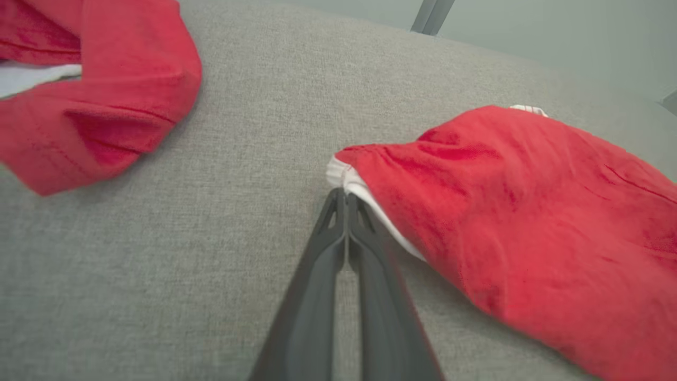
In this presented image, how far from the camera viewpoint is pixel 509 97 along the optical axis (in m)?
0.257

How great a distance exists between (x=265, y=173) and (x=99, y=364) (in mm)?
106

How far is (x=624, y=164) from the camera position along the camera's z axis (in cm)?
17.2

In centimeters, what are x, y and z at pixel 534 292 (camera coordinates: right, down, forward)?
(10.0, 5.6, 12.7)

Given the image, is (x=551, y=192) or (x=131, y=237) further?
(x=551, y=192)

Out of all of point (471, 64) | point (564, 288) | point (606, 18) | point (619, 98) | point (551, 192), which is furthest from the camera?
point (606, 18)

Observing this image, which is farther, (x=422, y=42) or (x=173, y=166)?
(x=422, y=42)

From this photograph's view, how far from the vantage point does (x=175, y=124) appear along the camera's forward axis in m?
0.138

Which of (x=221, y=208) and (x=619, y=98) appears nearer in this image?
(x=221, y=208)

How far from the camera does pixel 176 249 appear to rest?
11.8 cm

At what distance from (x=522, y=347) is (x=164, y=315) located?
0.574 feet

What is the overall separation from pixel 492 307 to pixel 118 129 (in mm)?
190

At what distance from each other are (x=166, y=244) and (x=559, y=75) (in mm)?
487

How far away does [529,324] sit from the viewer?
4.84 inches

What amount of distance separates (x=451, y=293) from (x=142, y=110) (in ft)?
0.591

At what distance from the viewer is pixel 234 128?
16.0 cm

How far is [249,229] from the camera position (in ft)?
0.427

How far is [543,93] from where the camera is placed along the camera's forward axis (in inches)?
11.34

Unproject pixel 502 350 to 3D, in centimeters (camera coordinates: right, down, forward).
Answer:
(8.4, 8.6, 12.9)

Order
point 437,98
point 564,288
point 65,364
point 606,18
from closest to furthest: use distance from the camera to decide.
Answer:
point 65,364, point 564,288, point 437,98, point 606,18

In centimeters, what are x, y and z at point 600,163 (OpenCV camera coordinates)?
(17.8, -1.3, 16.8)

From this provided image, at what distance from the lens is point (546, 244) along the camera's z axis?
5.58 inches

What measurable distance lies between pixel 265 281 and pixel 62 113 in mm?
105
